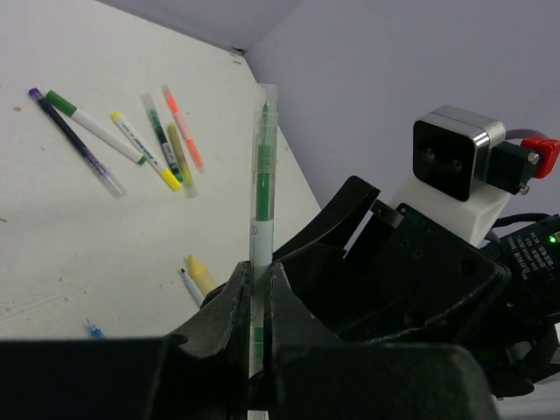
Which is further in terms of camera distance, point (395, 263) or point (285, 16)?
point (285, 16)

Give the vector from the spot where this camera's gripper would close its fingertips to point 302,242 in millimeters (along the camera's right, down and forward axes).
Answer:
(18, -7, 49)

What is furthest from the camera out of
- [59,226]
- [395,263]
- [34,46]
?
[34,46]

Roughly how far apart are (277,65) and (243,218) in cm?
48.1

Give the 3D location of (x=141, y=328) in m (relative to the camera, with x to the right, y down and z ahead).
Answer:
(-0.145, 0.117, 0.341)

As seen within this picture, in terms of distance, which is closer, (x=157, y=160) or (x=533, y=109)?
(x=157, y=160)

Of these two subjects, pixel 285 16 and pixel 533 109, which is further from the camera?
pixel 285 16

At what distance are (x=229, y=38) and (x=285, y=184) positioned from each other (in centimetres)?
38.5

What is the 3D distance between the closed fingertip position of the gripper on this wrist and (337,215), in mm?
72

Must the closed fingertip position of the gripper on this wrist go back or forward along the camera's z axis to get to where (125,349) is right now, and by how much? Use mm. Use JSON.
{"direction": "back", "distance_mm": 115}

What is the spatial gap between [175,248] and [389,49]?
0.601 metres

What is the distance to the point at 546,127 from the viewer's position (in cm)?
60.1

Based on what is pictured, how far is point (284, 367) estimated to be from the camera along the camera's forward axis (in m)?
0.033

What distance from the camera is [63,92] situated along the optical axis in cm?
39.1

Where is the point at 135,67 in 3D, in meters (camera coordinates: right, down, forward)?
(-0.224, -0.216, 0.504)

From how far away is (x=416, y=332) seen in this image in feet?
0.480

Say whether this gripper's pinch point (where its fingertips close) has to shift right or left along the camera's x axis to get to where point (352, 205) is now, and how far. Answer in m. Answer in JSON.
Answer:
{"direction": "right", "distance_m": 0.048}

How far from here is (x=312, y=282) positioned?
20.1 centimetres

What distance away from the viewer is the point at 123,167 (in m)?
0.410

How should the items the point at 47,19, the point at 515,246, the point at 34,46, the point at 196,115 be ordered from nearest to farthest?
the point at 515,246 → the point at 34,46 → the point at 47,19 → the point at 196,115

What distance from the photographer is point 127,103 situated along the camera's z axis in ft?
1.509

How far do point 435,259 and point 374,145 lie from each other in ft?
2.045

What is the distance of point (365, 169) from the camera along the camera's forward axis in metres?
0.773

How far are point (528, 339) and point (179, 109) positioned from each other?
0.522 m

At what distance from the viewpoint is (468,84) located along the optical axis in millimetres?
651

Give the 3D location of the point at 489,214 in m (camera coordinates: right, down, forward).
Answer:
(0.108, 0.001, 0.178)

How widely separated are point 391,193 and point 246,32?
50.7 centimetres
